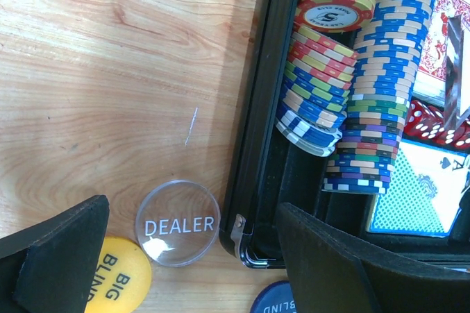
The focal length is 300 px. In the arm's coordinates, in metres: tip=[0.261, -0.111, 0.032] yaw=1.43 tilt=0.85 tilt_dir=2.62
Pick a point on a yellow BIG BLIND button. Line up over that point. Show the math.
Yellow BIG BLIND button: at (116, 279)
Spot straight below the gripper: (176, 198)
Gap right in the picture ≈ -0.034 m
Gap up in the picture ≈ -0.042 m
Picture right, in the arm's axes = (cos(yaw), sin(yaw)) = (cos(1.43), sin(1.43)) = (0.140, 0.990)
Picture up, in the arm's axes = (-sin(yaw), cos(yaw)) = (-0.990, 0.140)
Move = gap right · picture right + gap up · picture up = -0.034 · (0.140, 0.990) + (-0.042) · (-0.990, 0.140) = (0.037, -0.040) m
Goal = tip + move = (0.261, -0.111) + (0.037, -0.040) = (0.298, -0.151) m
Length of the move = √(0.037² + (-0.040)²) = 0.054 m
Lined up before moving (within 0.02 m)? 0.054 ≥ 0.02, so no
